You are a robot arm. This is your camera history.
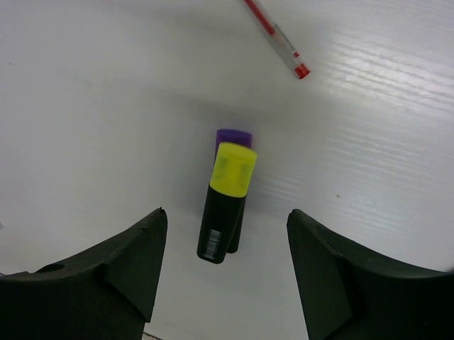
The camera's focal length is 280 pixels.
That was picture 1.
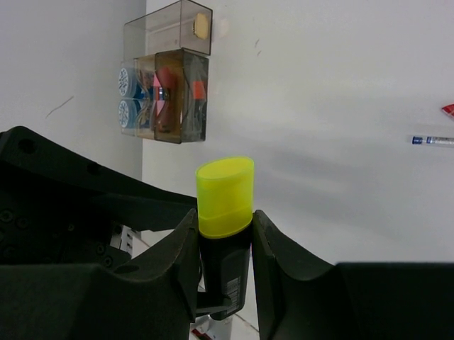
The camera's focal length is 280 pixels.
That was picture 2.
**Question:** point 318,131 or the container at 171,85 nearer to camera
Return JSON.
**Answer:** {"estimate": "point 318,131"}

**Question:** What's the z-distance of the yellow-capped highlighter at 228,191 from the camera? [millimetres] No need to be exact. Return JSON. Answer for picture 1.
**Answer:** {"estimate_mm": 191}

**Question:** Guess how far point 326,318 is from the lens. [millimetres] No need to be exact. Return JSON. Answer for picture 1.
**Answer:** {"estimate_mm": 92}

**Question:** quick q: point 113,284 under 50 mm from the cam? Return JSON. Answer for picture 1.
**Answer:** {"estimate": false}

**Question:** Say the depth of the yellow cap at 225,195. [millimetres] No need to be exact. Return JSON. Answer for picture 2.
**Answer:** {"estimate_mm": 112}

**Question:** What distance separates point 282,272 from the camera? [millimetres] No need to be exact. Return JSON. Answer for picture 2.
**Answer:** {"estimate_mm": 66}

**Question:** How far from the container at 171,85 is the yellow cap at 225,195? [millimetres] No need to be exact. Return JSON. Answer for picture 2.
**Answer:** {"estimate_mm": 460}

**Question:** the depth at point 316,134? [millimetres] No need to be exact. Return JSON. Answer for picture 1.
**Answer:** {"estimate_mm": 194}

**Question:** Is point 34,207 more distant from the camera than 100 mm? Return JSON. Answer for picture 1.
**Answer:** {"estimate": true}

